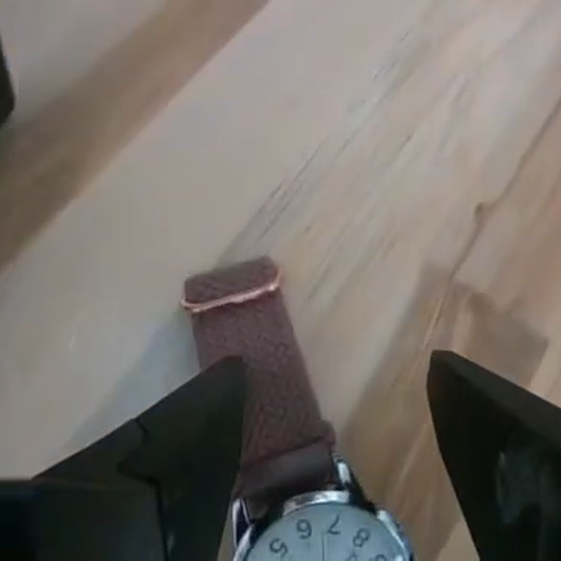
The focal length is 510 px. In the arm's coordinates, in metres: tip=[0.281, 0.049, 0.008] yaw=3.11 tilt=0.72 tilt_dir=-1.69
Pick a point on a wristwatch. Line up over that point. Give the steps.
Wristwatch: at (270, 409)
Where the gripper would land: (330, 389)
Gap right in the image ~ -0.015 m
Gap up in the image ~ -0.007 m
Image right, in the arm's axes = (cos(yaw), sin(yaw)) = (cos(3.11), sin(3.11)) = (-1.000, 0.032)
Image up, in the arm's axes = (-sin(yaw), cos(yaw)) = (-0.032, -1.000)
Move = gap right * image right + gap up * image up = -0.015 * (-1.000, 0.032) + (-0.007) * (-0.032, -1.000) = (0.015, 0.007) m
New position = tip + move = (0.281, 0.049) + (0.015, 0.007) = (0.296, 0.056) m
Distance to move = sqrt(0.015**2 + 0.007**2) = 0.017 m
Lined up to begin with (within 0.02 m)? 0.017 < 0.02, so yes
